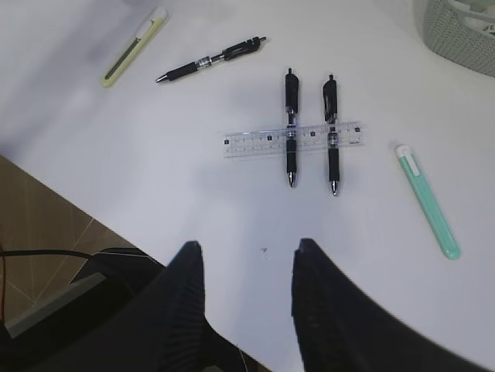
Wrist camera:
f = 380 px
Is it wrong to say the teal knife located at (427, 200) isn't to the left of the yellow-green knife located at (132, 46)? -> no
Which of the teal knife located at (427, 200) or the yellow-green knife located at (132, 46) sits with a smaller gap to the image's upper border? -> the yellow-green knife
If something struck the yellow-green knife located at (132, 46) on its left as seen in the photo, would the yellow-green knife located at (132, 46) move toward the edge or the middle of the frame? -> the middle
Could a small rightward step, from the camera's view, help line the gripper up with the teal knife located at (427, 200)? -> yes
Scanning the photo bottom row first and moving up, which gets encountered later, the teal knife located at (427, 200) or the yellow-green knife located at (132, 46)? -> the yellow-green knife
